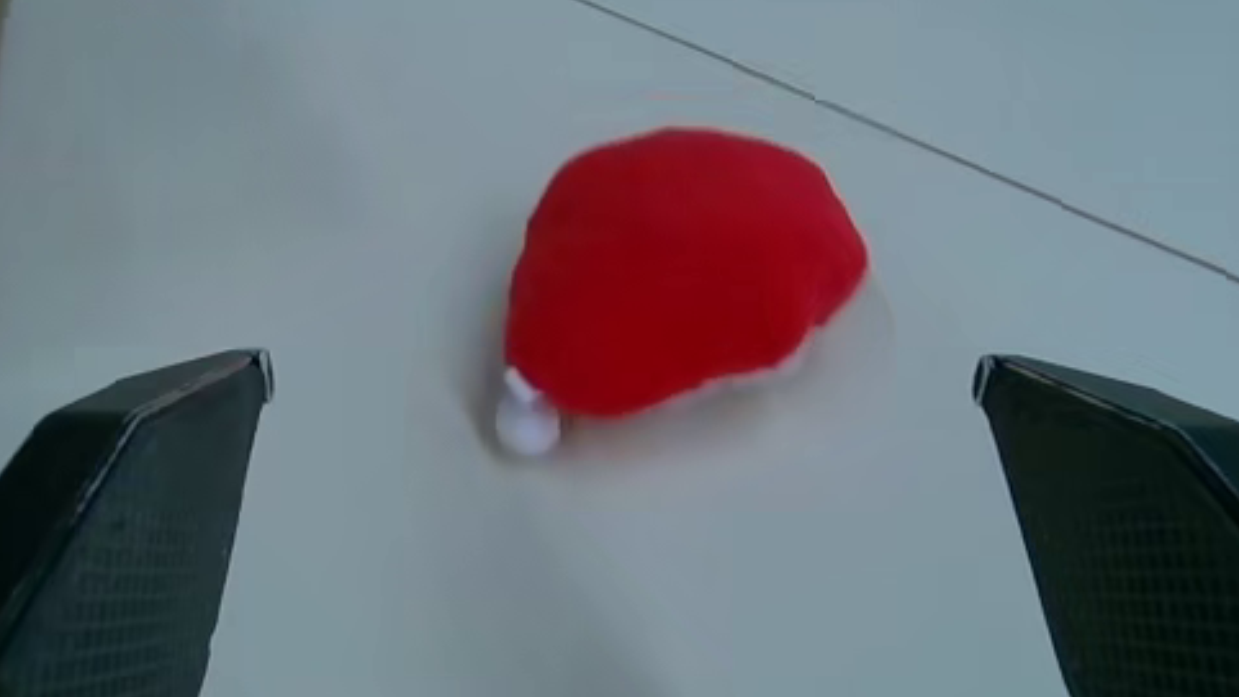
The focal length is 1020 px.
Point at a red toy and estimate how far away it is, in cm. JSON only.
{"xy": [677, 268], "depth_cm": 17.4}
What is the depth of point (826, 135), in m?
0.276
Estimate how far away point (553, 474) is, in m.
0.188
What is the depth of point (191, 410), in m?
0.081
